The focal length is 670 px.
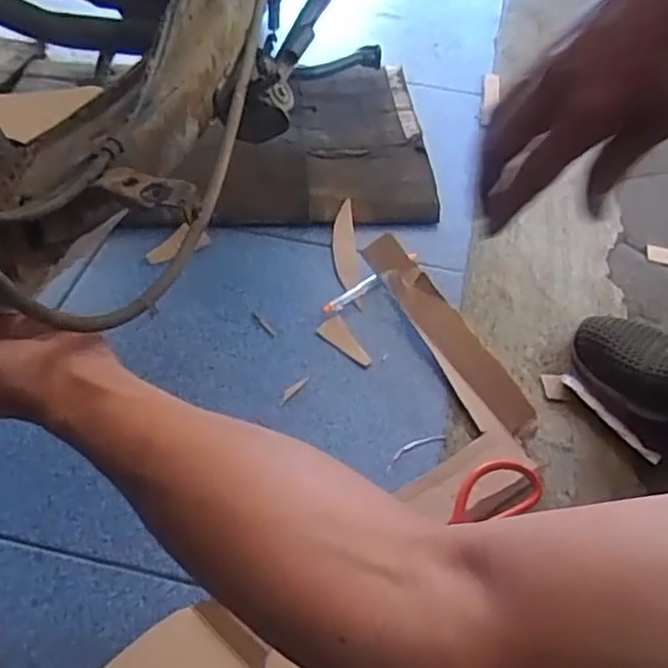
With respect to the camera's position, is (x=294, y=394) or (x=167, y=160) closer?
(x=167, y=160)

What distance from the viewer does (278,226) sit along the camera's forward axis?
780mm

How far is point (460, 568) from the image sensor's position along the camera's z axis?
0.717 ft

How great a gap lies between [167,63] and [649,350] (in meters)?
0.522

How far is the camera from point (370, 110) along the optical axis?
95.1 centimetres

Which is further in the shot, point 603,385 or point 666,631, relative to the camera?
point 603,385

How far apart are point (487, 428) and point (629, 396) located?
158mm

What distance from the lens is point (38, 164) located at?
0.414m

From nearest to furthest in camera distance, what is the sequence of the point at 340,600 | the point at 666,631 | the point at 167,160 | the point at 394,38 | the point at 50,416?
the point at 666,631, the point at 340,600, the point at 50,416, the point at 167,160, the point at 394,38

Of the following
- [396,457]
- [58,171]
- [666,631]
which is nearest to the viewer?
[666,631]

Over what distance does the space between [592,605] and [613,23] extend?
11.30 inches

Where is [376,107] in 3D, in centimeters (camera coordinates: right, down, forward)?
(6.0, -32.3, 95.7)

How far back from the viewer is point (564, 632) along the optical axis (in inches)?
6.74

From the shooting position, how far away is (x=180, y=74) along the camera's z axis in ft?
1.613

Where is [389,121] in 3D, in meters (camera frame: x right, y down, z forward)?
(0.076, -0.294, 0.929)

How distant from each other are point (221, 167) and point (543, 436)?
38.8cm

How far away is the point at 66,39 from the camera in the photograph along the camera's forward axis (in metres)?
0.586

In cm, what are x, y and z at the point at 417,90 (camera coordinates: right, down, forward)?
(12.6, -36.7, 101.1)

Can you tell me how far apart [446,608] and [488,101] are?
0.958 metres

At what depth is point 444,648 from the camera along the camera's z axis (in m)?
0.197

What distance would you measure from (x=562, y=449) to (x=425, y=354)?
0.525 feet

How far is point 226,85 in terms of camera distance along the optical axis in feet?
1.821
